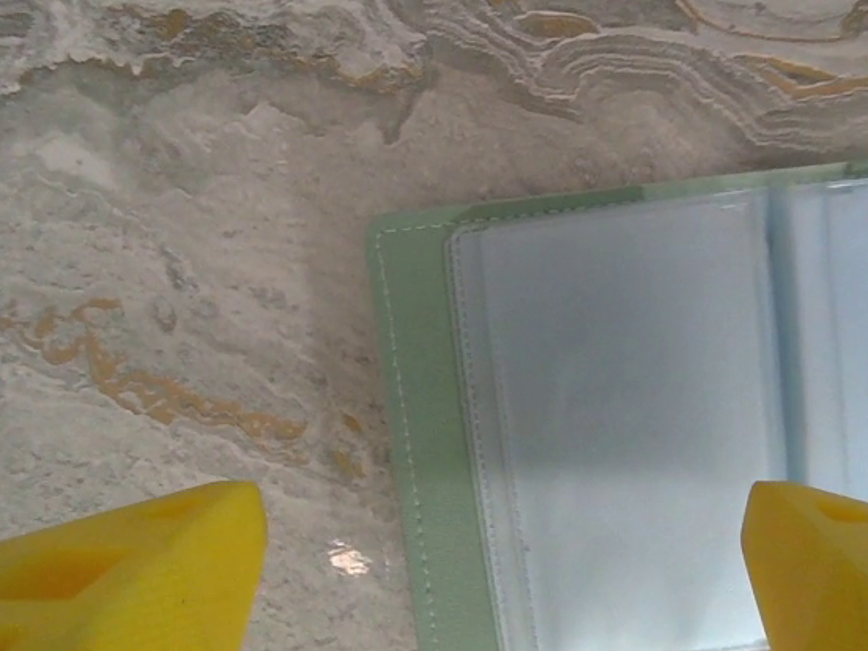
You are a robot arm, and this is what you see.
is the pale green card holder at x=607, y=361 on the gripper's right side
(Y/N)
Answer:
Y
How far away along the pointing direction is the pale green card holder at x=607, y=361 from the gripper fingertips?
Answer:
4.7 centimetres
